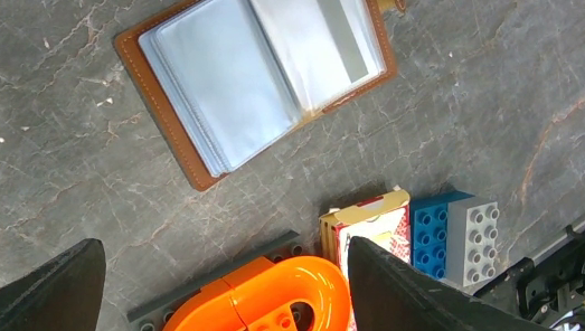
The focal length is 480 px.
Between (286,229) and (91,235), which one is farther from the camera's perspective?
(286,229)

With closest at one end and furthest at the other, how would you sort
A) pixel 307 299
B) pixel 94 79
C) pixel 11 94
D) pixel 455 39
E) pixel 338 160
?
pixel 11 94 → pixel 94 79 → pixel 307 299 → pixel 338 160 → pixel 455 39

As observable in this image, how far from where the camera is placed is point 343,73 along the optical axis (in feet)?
1.047

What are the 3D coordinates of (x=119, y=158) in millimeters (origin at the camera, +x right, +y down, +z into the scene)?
(-100, -4, 270)

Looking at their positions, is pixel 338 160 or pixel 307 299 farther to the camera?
pixel 338 160

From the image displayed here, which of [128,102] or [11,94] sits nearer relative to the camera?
[11,94]

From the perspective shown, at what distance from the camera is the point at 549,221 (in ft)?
1.628

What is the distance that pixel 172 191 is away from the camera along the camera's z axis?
291mm

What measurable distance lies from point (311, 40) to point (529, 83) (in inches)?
9.14

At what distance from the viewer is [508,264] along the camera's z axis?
0.477 meters

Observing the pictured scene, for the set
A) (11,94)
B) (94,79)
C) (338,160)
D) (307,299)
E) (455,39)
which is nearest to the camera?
(11,94)

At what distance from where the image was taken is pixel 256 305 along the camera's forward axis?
30.5cm

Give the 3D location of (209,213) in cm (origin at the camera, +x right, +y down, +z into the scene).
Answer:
(-5.4, 3.1, 30.7)

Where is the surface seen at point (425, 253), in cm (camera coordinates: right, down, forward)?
(10.0, 6.8, 38.4)

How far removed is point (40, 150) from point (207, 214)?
108 millimetres

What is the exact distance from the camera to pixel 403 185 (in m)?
0.388

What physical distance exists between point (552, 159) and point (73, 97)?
1.385ft

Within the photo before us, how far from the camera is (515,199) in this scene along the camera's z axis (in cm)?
46.2

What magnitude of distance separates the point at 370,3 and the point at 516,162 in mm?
226

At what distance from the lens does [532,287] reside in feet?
1.601

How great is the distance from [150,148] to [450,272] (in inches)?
10.07

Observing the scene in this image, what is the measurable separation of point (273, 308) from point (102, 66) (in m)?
0.181

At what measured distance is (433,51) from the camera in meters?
0.378
